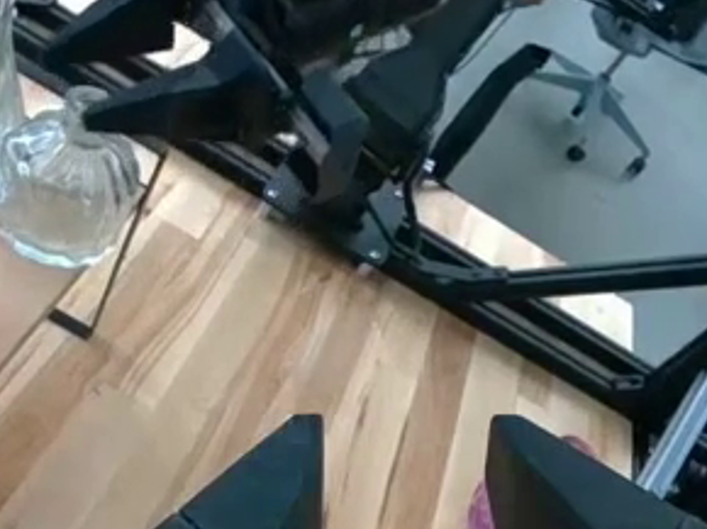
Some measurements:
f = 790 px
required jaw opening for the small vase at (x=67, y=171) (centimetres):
7.9
